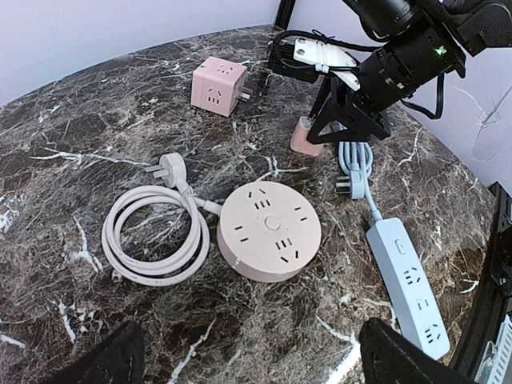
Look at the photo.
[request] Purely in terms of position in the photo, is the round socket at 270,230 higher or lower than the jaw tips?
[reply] In the photo, the round socket at 270,230 appears higher than the jaw tips.
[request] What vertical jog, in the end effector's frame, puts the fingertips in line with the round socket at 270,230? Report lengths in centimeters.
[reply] Shift 4.9 cm down.
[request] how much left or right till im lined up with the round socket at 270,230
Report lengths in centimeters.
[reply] About 1.6 cm to the right.
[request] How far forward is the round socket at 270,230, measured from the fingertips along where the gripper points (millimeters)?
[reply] Something like 156 mm.
